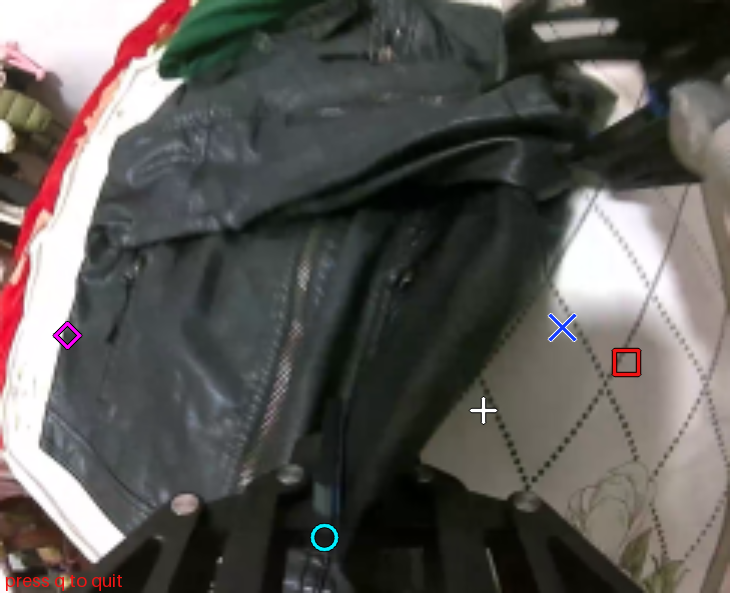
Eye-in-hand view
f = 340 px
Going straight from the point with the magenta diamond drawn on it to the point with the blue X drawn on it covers 40.3cm.
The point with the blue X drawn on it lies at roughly 13.9cm from the camera.
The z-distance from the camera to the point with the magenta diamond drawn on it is 24.2cm.
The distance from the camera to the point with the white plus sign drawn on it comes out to 14.0cm.
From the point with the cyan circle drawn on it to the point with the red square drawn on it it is 14.9cm.
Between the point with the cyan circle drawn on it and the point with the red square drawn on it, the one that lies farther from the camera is the point with the red square drawn on it.
